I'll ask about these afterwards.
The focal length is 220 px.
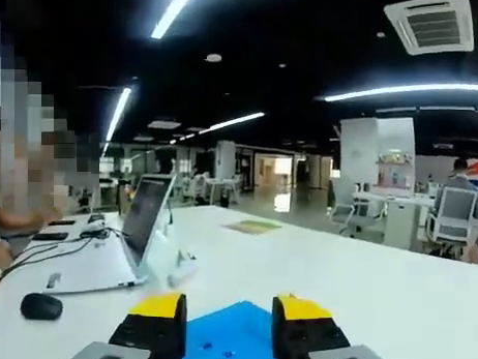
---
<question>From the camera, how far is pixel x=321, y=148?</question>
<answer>4.74 m</answer>
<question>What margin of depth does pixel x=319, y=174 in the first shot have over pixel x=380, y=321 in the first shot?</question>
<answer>4.45 m</answer>
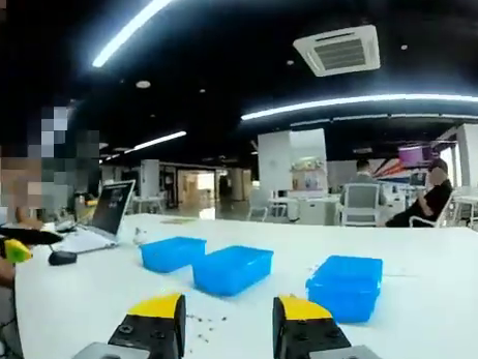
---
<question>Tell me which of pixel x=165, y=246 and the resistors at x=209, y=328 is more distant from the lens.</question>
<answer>Pixel x=165, y=246</answer>
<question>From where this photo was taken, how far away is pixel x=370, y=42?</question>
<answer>1.64 m</answer>
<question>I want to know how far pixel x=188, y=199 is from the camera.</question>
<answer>4.76 m</answer>
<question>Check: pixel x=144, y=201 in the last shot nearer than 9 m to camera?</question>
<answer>Yes</answer>
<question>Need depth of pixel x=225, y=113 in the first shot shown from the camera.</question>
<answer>4.69 m</answer>
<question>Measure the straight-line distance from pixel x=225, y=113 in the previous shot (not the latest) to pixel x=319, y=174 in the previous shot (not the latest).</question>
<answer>2.50 m</answer>
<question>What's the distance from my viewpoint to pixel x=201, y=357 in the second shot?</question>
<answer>0.19 m</answer>
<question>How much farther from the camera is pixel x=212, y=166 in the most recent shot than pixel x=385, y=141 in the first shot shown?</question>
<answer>1.65 m</answer>
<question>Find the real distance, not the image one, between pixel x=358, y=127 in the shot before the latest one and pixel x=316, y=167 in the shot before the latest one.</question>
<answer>1.40 m</answer>
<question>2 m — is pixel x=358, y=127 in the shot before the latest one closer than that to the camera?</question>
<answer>No</answer>
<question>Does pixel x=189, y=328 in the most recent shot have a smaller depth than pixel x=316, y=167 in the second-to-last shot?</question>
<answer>Yes</answer>
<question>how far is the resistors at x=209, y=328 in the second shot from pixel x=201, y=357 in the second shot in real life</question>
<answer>0.06 m</answer>
